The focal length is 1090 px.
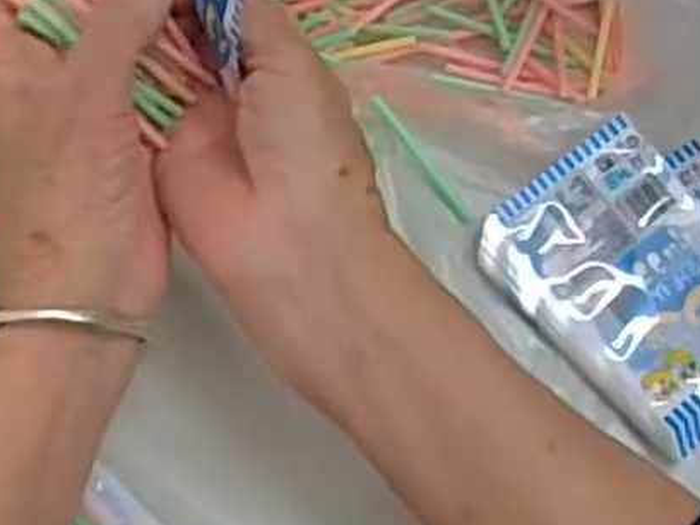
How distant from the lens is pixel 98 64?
343 millimetres

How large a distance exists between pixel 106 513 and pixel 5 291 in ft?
0.37

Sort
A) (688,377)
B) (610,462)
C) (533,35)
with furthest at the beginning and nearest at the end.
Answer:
(533,35)
(688,377)
(610,462)

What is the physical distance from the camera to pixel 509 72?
43.0 cm

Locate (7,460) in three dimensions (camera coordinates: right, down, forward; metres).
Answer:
(-0.096, 0.056, 0.327)

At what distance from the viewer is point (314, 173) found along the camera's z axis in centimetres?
33.0

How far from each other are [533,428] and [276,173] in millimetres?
107

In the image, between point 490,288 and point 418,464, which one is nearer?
point 418,464

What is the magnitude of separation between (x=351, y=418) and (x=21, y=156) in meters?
0.12

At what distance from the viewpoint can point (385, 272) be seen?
0.33 meters

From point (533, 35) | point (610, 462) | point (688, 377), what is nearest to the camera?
point (610, 462)

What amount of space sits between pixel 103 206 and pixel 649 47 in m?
0.22

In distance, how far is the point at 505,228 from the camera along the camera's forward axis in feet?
1.34

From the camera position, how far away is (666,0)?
37.8 centimetres

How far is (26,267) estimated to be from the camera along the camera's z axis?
328 mm

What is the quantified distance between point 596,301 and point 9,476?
0.680ft

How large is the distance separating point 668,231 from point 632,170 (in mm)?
27

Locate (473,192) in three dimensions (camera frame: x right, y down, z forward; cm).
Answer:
(4.9, -2.8, 42.6)

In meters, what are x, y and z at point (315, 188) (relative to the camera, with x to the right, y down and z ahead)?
(-0.010, -0.022, 0.328)

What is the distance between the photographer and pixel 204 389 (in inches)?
16.22

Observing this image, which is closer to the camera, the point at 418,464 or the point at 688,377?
the point at 418,464

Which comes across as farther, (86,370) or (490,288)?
(490,288)

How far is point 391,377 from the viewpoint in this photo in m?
0.32
